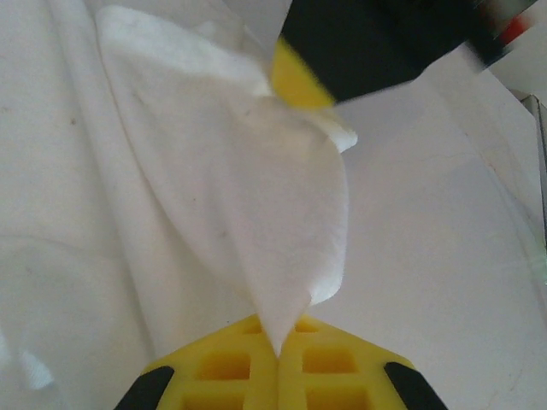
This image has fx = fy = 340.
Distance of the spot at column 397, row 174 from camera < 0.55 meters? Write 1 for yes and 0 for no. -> 1
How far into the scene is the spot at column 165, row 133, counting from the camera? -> 0.147 meters from the camera.
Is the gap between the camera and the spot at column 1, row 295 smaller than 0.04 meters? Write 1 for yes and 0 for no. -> 0
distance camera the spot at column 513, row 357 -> Depth: 0.208 meters.
